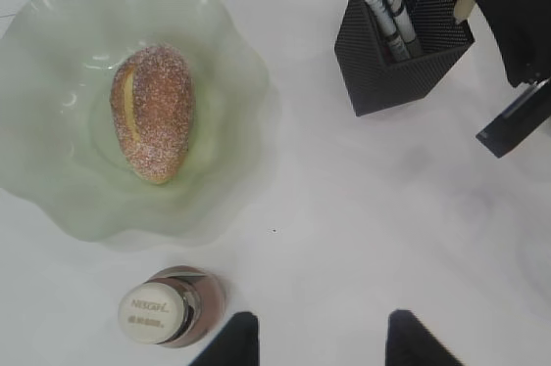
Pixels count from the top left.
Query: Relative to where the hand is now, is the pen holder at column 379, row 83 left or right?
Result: right
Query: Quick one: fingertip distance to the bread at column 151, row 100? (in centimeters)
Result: 30.5 cm
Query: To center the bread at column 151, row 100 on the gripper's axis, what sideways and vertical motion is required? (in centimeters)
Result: 12.8 cm left, 2.5 cm up
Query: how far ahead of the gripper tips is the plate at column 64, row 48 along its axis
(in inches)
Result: 13.0 in
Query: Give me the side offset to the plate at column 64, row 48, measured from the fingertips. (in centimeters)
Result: 21.4 cm left
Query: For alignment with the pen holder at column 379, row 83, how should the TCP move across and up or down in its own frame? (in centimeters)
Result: 4.7 cm right, 3.6 cm up
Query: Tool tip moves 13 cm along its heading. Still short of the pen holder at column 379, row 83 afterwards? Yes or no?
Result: yes
